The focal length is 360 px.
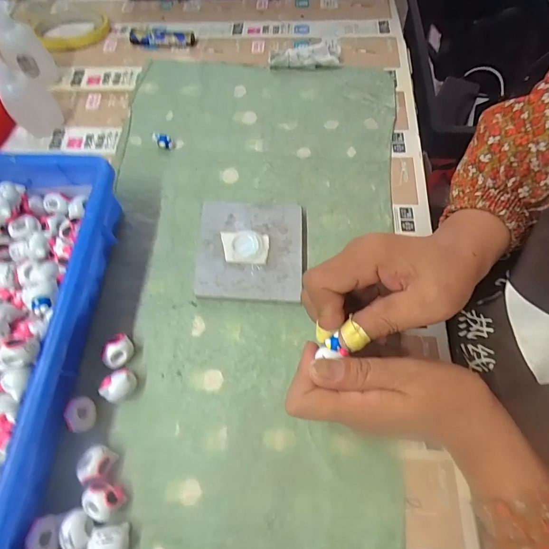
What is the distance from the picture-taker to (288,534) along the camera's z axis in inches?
9.99

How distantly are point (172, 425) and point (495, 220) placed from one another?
0.946ft

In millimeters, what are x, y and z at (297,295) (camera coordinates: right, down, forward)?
(20, 18, 313)

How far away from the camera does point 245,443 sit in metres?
0.278

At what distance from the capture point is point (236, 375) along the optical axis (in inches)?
11.81

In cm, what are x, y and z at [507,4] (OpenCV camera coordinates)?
(49.1, -56.7, 74.9)

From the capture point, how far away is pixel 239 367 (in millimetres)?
303

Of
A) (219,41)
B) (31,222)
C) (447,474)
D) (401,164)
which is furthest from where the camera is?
(219,41)

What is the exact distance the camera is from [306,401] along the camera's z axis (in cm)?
22.7

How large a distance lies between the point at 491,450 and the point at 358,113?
343 millimetres

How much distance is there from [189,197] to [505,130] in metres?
0.279

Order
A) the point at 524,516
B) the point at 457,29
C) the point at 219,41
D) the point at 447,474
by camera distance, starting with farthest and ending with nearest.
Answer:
1. the point at 457,29
2. the point at 219,41
3. the point at 447,474
4. the point at 524,516

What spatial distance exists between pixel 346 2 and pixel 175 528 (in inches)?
24.43

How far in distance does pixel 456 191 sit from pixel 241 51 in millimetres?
316

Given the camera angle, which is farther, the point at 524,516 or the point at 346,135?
the point at 346,135

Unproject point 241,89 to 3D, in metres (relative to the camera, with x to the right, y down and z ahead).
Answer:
(-0.039, -0.216, 0.417)

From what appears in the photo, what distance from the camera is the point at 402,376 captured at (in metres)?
0.223

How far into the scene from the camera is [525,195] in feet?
0.850

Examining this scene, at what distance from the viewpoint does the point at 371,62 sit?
1.426ft

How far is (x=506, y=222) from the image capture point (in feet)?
0.837

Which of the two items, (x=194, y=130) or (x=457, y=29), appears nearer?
(x=194, y=130)

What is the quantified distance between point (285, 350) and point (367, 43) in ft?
1.297
